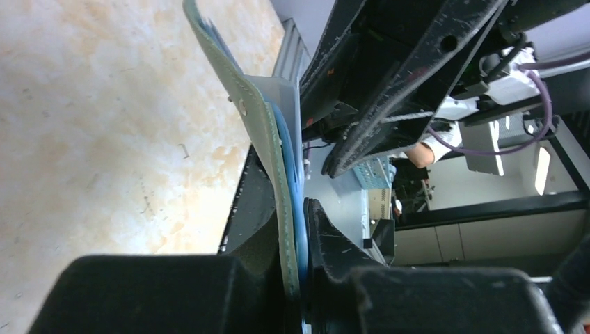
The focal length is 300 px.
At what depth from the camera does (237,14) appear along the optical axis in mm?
439

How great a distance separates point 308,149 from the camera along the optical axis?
0.568 meters

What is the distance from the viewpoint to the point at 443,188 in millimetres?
4575

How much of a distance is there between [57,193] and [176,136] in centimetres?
11.5

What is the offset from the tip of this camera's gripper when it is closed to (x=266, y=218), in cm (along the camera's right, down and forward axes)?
(-4.4, 4.7, 24.1)

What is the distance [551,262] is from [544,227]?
0.424 m

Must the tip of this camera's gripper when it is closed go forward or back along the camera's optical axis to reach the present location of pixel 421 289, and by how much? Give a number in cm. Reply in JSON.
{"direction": "back", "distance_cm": 11.6}

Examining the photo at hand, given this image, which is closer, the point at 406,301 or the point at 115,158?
the point at 406,301

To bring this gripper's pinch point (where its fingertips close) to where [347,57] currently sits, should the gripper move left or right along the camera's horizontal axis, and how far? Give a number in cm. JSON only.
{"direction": "right", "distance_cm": 2.7}

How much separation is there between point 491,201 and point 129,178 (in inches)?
178.88

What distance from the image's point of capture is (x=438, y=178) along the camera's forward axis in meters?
4.840

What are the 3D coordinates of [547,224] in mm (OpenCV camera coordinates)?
(3056, 707, 3661)

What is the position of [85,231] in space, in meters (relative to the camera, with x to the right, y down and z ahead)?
(-0.139, 0.042, 0.192)

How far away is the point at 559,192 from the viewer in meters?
3.712

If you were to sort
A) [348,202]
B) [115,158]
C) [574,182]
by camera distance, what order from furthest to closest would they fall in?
[574,182], [348,202], [115,158]

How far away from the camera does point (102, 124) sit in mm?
217

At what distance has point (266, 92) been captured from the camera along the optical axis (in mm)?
104

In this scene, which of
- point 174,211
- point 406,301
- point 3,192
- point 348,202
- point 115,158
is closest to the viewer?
point 406,301

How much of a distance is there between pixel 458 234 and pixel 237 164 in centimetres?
428.6

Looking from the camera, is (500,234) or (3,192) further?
(500,234)

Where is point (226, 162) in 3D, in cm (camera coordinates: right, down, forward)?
(-8.5, -0.5, 34.7)

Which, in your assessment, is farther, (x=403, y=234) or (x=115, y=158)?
(x=403, y=234)

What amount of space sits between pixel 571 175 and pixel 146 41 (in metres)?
4.865

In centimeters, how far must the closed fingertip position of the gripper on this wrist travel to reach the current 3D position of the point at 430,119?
9.4

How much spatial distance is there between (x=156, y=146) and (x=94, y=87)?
0.208 ft

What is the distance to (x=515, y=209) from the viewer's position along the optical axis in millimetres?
3758

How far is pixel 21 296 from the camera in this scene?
15.7 cm
